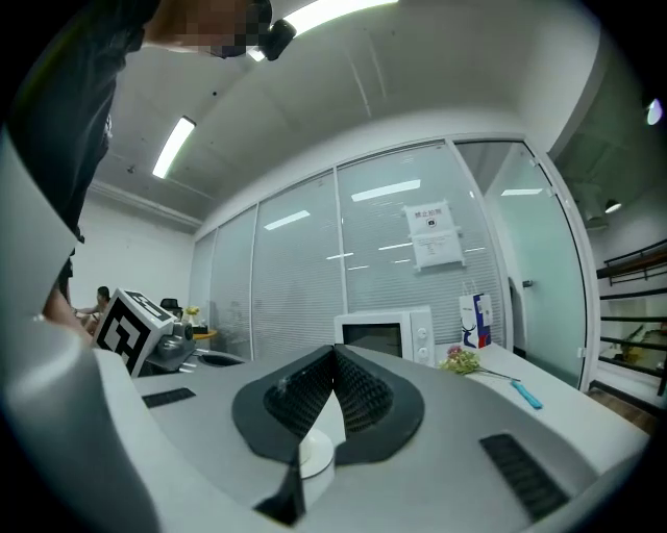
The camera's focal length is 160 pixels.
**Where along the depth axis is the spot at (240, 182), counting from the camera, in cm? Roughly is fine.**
224 cm

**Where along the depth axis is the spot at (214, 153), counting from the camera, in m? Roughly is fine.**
2.01 m

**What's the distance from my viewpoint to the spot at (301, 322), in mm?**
1280 mm

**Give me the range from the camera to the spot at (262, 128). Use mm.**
1811 mm

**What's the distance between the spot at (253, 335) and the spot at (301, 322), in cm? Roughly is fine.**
69 cm

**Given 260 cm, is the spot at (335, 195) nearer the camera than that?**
yes

